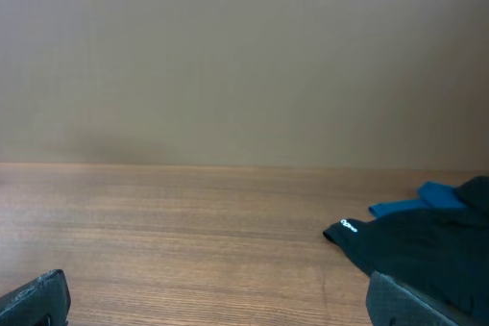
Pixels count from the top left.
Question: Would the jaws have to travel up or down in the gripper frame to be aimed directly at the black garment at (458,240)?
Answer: Down

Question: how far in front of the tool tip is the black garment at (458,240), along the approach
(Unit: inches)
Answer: About 9.6 inches

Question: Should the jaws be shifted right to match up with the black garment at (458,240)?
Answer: Yep

